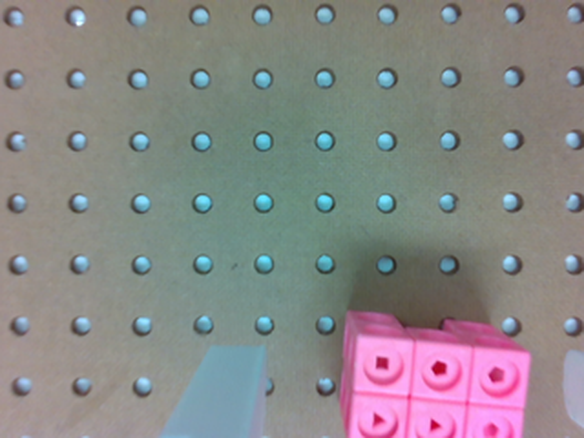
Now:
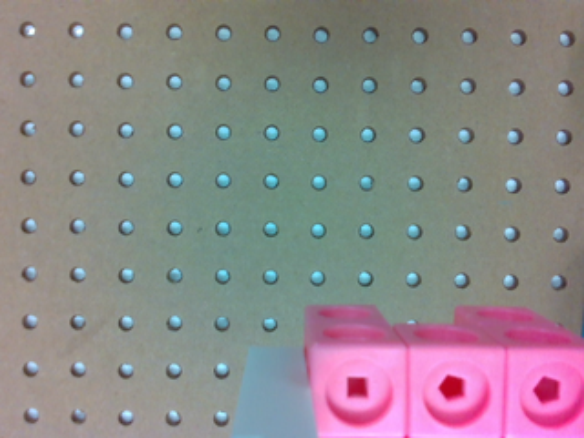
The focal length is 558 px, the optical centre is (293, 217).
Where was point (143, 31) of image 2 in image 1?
[159, 16]
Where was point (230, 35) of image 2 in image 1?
[271, 18]
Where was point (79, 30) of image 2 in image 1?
[79, 16]
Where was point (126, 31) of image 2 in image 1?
[139, 17]
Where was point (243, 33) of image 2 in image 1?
[287, 15]
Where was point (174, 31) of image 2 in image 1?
[199, 15]
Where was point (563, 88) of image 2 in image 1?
out of view
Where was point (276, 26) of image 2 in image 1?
[329, 5]
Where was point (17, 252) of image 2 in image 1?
[4, 299]
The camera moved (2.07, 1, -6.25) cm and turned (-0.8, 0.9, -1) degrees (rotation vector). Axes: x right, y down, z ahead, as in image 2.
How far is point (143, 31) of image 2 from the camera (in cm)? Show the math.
Match in image 1: (159, 16)
Lens distortion: small
Corrected for the turn = (159, 16) rotated by (0.8, -0.9, 1) degrees = (153, 4)
Disparity in y = 4 - 31 = -27 px
Pixels from centre = 4 - 217 = -213 px
Depth = (focal length * move down - pixels from centre * move ahead) / disparity = (558 * 1 - (-213) * (-6.25)) / (-27) = (558 - 1331.25) / (-27) = -773.25 / (-27) = 28.6 cm
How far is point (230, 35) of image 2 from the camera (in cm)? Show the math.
Match in image 1: (271, 18)
Lens distortion: small
Corrected for the turn = (271, 18) rotated by (0.8, -0.9, 1) degrees = (266, 9)
Disparity in x = 266 - 230 = 36 px
Pixels from centre = 266 - 293 = -27 px
Depth = (focal length * move right - pixels from centre * move ahead) / disparity = (558 * 2.07 - (-27) * (-6.25)) / 36 = (1155.06 - 168.75) / 36 = 986.31 / 36 = 27.4 cm
